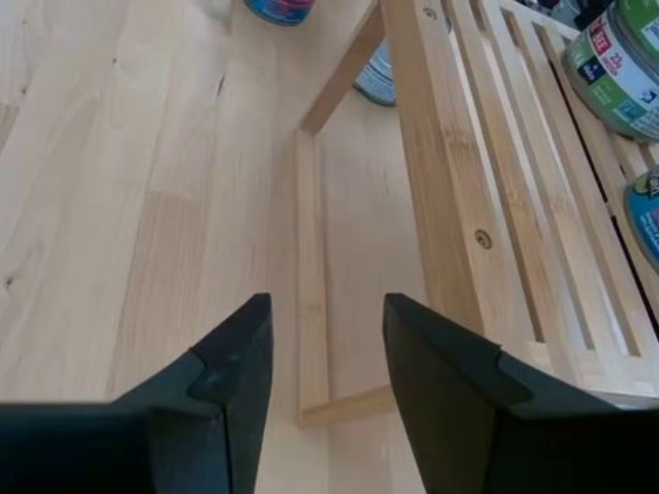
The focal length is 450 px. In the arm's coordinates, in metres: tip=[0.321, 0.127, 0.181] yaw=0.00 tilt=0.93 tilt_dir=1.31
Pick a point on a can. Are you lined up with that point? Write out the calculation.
Can: pixel (625, 93)
Going straight down, the gripper lands at: (195, 432)
Gap right in the picture: about 0.193 m
Gap up in the picture: about 0.162 m
Picture right, in the arm's axes = (cos(yaw), sin(yaw)) = (cos(0.00), sin(0.00)) = (1.000, 0.000)
Picture up, in the arm's axes = (-sin(yaw), cos(yaw)) = (0.000, 1.000)
Move = gap right * picture right + gap up * picture up = 0.193 * (1.000, 0.000) + 0.162 * (0.000, 1.000) = (0.193, 0.162) m
Target = tip + move = (0.321, 0.127) + (0.193, 0.162) = (0.514, 0.289) m
Distance to move = sqrt(0.193^2 + 0.162^2) = 0.252 m
Lined up (within 0.02 m)? 0.252 >= 0.02, so no
